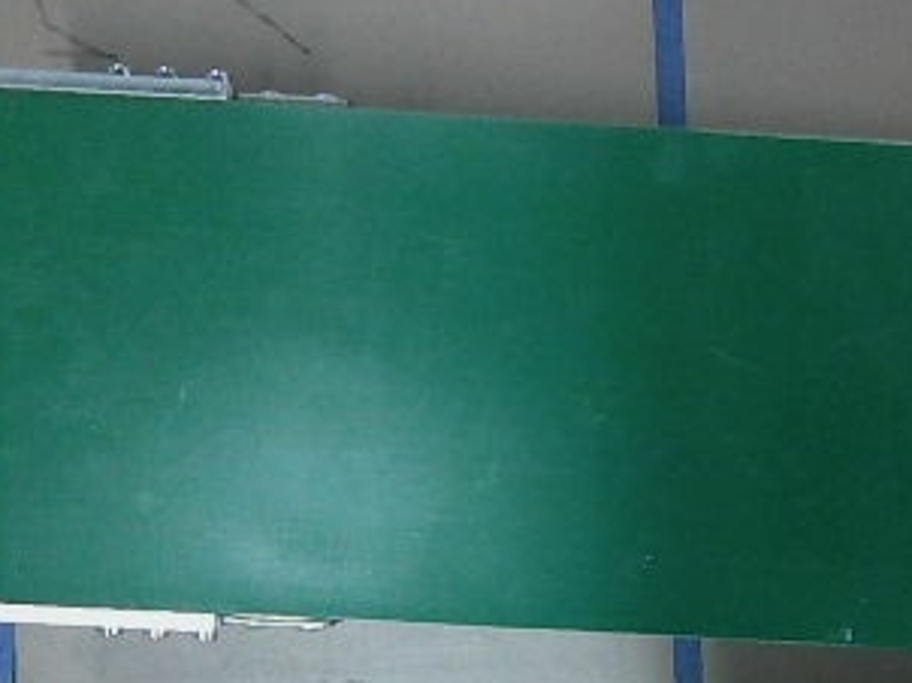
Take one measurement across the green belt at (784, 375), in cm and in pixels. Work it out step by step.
Actual size ≈ 14.8 cm
Edge pixels: (769, 637), (798, 139)
Apparent size = sqrt((798 - 769)^2 + (637 - 139)^2) = 499 px
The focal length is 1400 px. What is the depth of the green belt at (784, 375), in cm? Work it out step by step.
Distance = focal length * actual size / apparent size = 1400 * 14.8 / 499 = 41.5 cm
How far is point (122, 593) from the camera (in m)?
0.42
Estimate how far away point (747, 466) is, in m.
0.42
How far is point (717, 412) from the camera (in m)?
0.42
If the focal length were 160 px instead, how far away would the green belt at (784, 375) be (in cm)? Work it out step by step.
Distance = focal length * actual size / apparent size = 160 * 14.8 / 499 = 4.7 cm
